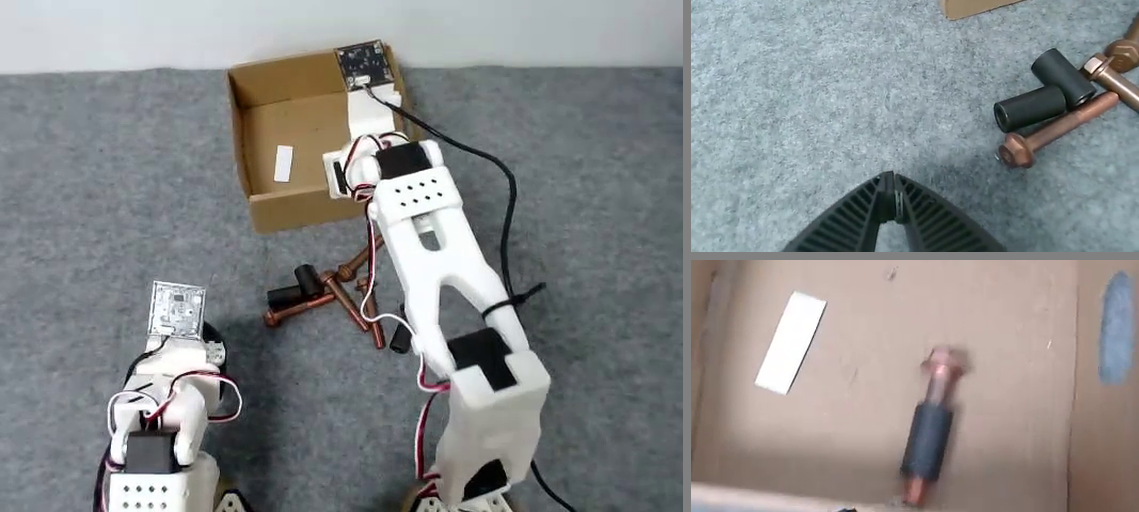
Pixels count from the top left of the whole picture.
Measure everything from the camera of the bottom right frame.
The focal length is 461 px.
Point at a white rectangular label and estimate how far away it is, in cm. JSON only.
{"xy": [791, 356], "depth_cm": 23.1}
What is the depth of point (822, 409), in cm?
22.7
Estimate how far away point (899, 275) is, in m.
0.24
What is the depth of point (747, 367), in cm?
23.1
